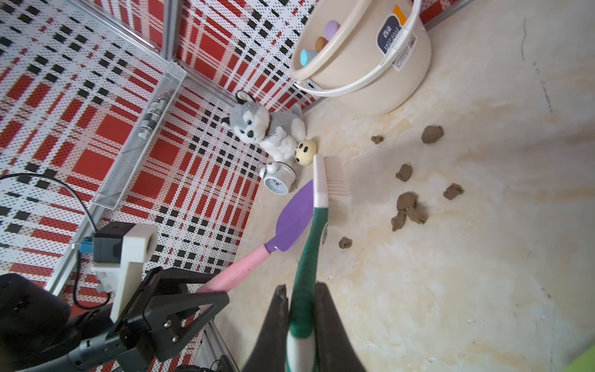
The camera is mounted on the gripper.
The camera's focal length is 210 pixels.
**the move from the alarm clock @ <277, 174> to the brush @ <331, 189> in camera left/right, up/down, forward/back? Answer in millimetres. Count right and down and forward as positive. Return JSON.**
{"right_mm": 82, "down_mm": 24, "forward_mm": -382}

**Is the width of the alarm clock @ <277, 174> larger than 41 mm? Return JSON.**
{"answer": true}

